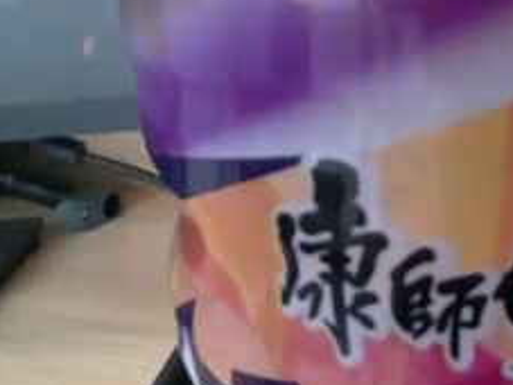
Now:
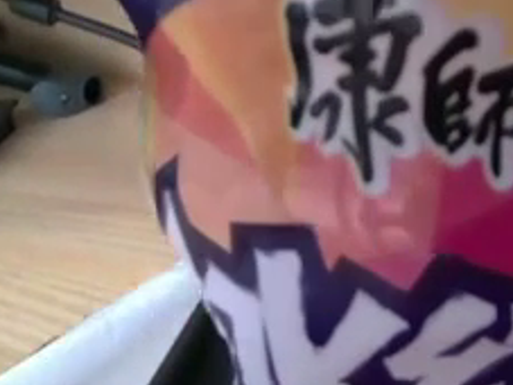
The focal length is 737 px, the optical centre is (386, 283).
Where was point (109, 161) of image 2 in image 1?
[128, 279]
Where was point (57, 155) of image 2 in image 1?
[80, 273]
